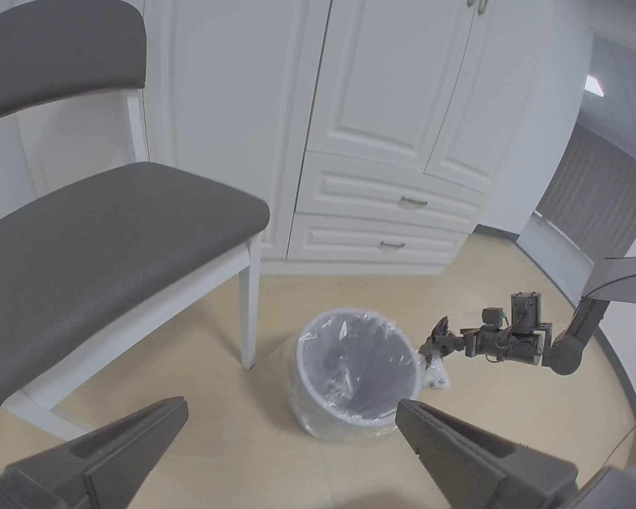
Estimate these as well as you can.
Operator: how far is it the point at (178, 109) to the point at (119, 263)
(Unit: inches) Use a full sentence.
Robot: From the point at (178, 109) to the point at (119, 263) it is 18.6 in.
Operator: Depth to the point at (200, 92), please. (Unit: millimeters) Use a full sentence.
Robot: The estimated depth of the point at (200, 92) from the camera is 437 mm.
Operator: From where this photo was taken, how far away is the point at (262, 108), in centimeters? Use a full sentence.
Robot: The estimated depth of the point at (262, 108) from the camera is 50.3 cm.
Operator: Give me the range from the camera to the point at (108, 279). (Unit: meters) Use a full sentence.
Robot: From where the picture was taken, the point at (108, 279) is about 0.142 m away.
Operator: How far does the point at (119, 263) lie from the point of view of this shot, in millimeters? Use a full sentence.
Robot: The point at (119, 263) is at a depth of 159 mm.
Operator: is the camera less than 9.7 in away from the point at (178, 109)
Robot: no
